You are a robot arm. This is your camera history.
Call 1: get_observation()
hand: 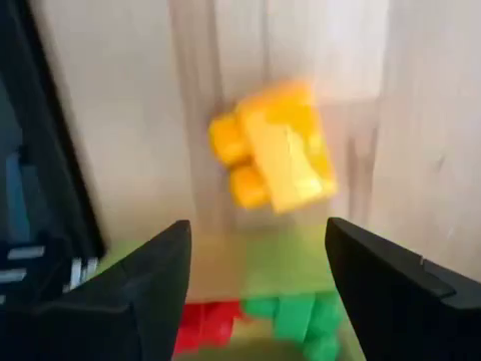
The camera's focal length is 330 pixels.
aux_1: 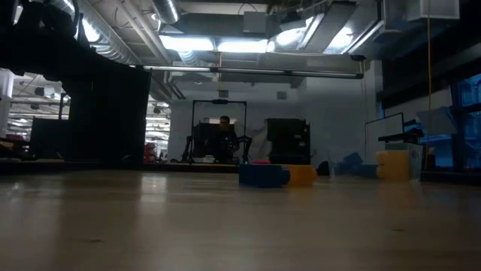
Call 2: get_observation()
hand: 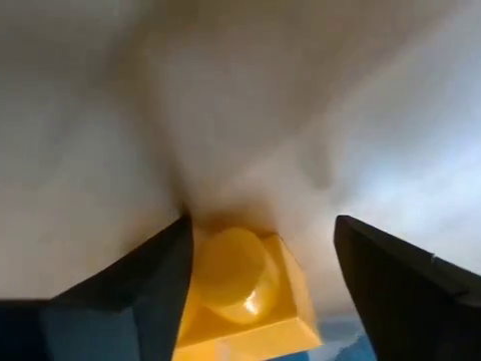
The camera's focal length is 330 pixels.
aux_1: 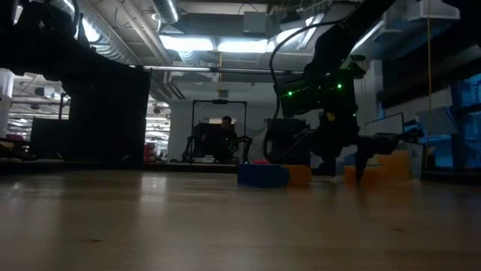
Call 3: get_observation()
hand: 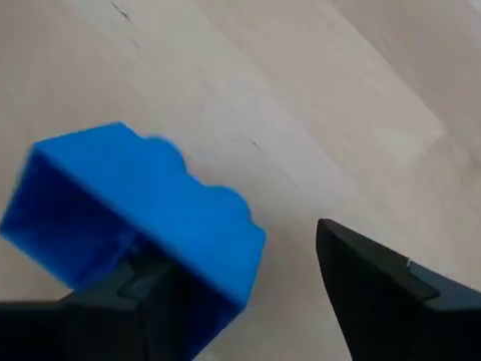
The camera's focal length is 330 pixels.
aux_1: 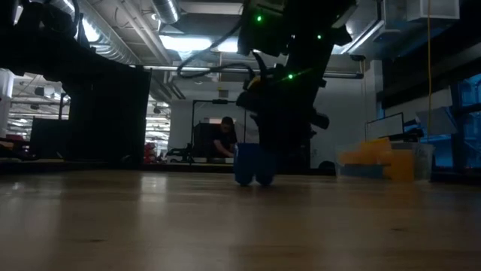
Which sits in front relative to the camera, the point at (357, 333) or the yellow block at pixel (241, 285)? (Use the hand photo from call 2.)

yellow block at pixel (241, 285)

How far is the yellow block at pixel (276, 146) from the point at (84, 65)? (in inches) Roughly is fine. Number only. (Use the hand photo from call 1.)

5

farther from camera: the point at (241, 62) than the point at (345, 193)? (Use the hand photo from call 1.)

nope

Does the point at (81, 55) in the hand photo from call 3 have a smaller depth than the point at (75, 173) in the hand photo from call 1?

yep

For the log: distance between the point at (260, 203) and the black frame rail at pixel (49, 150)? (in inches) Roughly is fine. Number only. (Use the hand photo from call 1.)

5

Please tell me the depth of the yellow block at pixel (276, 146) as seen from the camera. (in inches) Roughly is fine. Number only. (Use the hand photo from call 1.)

7

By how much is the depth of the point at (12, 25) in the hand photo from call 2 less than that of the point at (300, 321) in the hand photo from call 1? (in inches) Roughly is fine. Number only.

6

